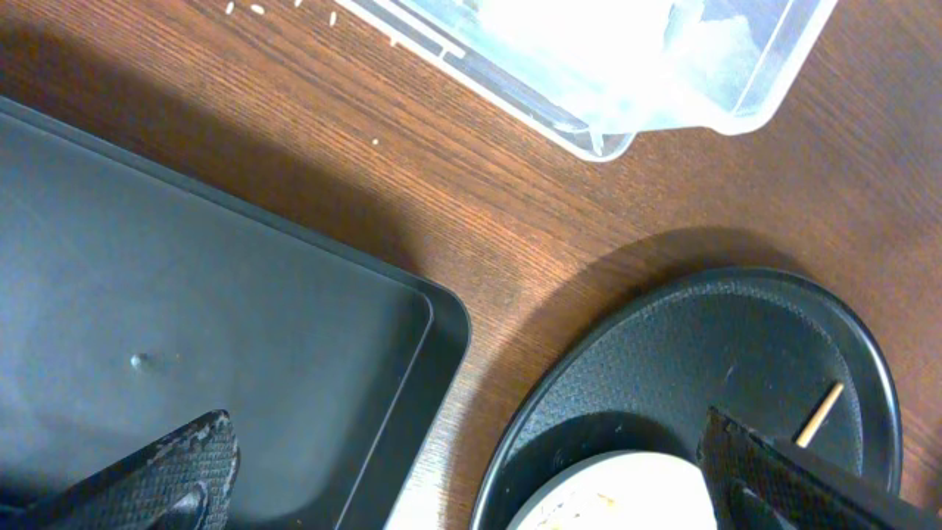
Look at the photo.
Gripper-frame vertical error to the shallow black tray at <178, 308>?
4.6 cm down
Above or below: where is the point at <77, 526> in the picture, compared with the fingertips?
below
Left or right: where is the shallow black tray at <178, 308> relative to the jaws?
left
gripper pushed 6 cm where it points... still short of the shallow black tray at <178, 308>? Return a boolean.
true
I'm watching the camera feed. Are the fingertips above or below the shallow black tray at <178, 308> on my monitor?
below
